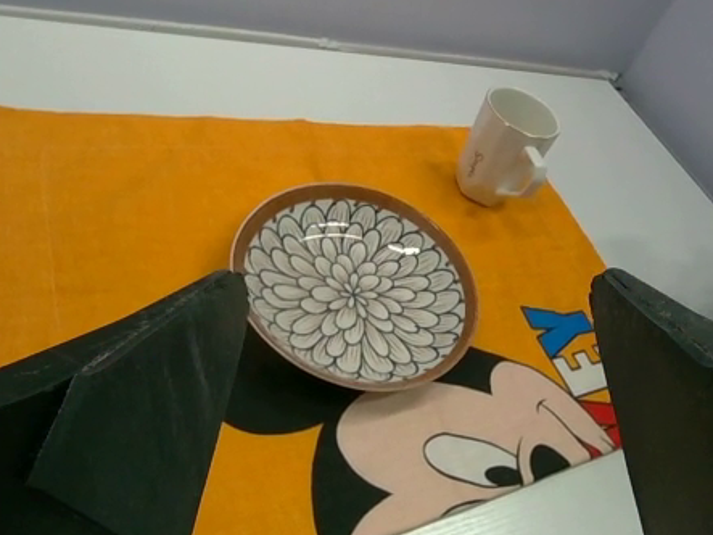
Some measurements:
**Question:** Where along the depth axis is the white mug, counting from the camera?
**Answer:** about 0.609 meters

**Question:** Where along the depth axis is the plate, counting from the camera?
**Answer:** about 0.531 meters

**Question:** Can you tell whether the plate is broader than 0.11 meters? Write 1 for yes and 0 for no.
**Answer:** 1

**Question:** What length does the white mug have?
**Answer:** about 0.125 meters

